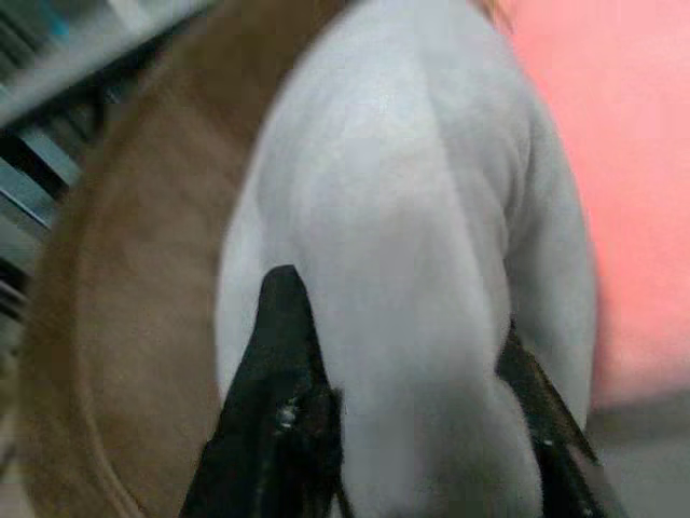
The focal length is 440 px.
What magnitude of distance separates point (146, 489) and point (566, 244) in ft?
1.107

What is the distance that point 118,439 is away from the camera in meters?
0.313

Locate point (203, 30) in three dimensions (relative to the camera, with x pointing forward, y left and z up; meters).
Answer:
(0.384, 0.128, 0.197)

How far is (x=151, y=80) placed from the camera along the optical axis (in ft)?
1.240

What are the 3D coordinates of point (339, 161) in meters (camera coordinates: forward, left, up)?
(0.068, 0.001, 0.014)

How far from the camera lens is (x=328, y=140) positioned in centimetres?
7.3

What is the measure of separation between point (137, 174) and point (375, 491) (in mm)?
365

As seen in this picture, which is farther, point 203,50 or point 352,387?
point 203,50

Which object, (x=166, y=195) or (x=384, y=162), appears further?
(x=166, y=195)

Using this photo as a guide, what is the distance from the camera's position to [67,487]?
11.62 inches

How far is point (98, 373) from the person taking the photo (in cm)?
31.8

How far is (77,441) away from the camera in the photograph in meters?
0.303

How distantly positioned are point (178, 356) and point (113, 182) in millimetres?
151

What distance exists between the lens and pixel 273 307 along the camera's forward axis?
68 mm

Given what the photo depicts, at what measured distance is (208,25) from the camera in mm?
385

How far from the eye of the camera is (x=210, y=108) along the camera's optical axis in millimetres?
383

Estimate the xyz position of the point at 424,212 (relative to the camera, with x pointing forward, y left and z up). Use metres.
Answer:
(0.060, -0.011, 0.006)

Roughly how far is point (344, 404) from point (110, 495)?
0.329m

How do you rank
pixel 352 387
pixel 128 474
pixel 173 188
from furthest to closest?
pixel 173 188 → pixel 128 474 → pixel 352 387

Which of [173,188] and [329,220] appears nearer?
[329,220]

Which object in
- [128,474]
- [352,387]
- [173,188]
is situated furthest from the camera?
[173,188]

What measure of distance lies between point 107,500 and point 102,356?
0.322 ft
